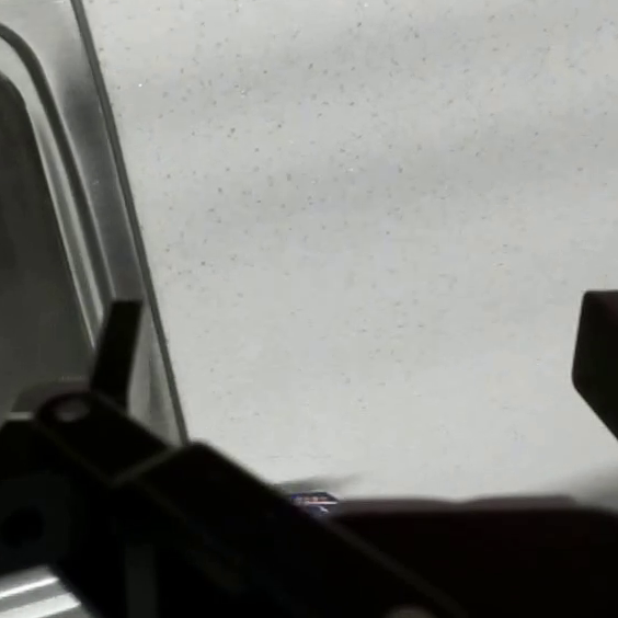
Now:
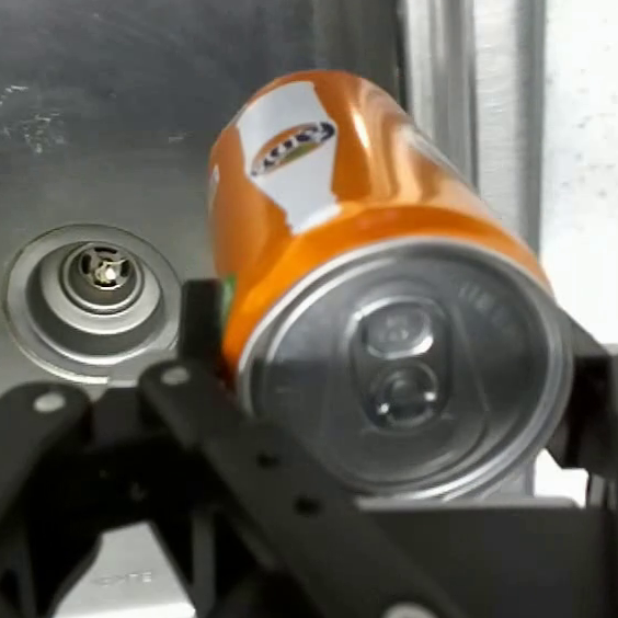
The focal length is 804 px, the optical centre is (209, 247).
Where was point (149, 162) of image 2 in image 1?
out of view
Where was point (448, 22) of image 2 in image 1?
[76, 200]
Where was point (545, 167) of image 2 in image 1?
[152, 274]
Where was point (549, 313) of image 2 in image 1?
moved
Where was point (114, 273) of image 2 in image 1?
out of view
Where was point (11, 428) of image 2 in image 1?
on the gripper
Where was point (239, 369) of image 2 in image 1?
moved
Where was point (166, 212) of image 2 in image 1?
out of view
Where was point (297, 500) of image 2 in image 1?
on the gripper
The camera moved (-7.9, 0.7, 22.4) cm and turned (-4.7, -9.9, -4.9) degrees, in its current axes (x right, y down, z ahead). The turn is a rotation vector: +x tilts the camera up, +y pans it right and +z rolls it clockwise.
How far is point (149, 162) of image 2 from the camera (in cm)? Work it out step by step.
Same point in image 1: out of view, so can't triangulate
Estimated depth ≈ 46.6 cm
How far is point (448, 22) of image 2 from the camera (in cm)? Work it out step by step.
Same point in image 1: (76, 200)
Lens distortion: small
Corrected for the turn = (76, 200) rotated by (4.7, 9.9, 4.9) degrees = (223, 129)
Disparity in x = 223 − 448 = -225 px
Pixels from centre = 223 − 209 = 14 px
Depth = (focal length × move right − pixels from centre × move ahead) / disparity = (804 × (-7.9) − 14 × 22.4) / (-225) = (-6351.6 − 313.6) / (-225) = -6665.2 / (-225) = 29.6 cm
